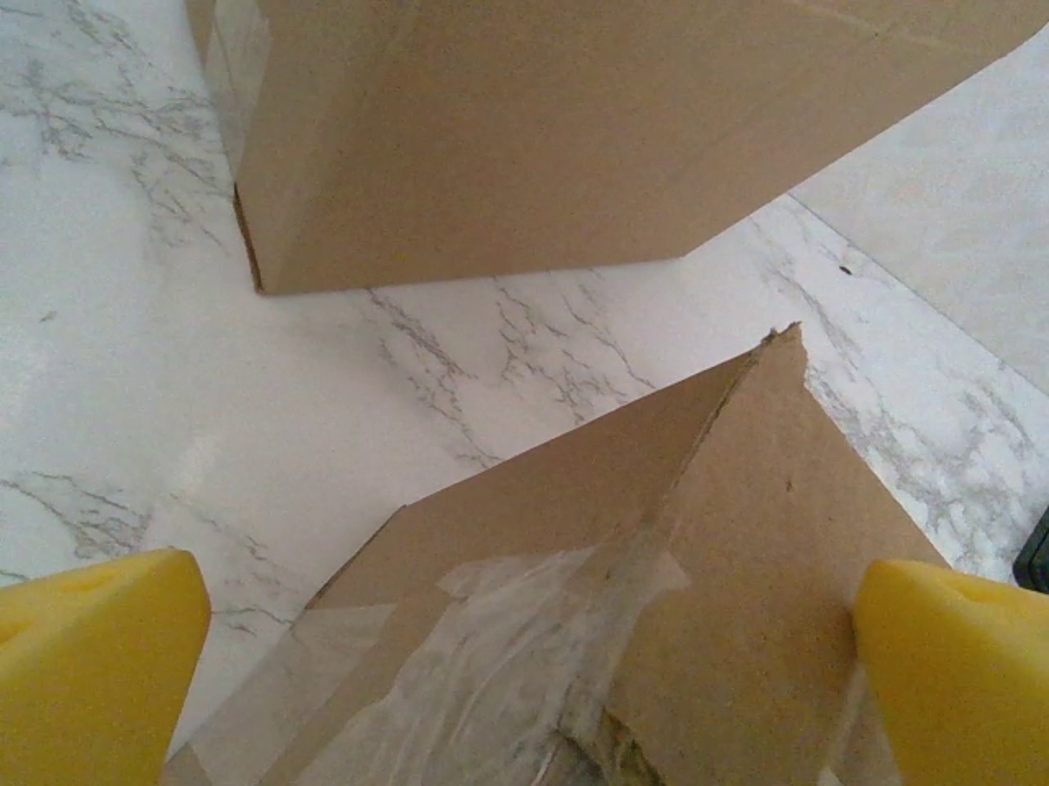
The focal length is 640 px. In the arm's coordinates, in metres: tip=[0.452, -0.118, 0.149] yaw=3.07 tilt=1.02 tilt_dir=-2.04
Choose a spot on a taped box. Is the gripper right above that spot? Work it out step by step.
Taped box: pixel (617, 606)
Where the gripper would land: (528, 590)
Error right in the picture ≈ 0.001 m
Error up in the picture ≈ -0.004 m
Picture right, in the arm's axes = (cos(yaw), sin(yaw)) = (cos(3.07), sin(3.07)) = (-0.997, 0.072)
Picture up, in the arm's axes = (-sin(yaw), cos(yaw)) = (-0.072, -0.997)
Move = error right · picture right + error up · picture up = 0.001 · (-0.997, 0.072) + (-0.004) · (-0.072, -0.997) = (-0.001, 0.004) m
New position = tip + move = (0.452, -0.118) + (-0.001, 0.004) = (0.451, -0.114) m
Distance to move = √((-0.001)² + 0.004²) = 0.004 m
Lined up (within 0.02 m)? 0.004 < 0.02, so yes
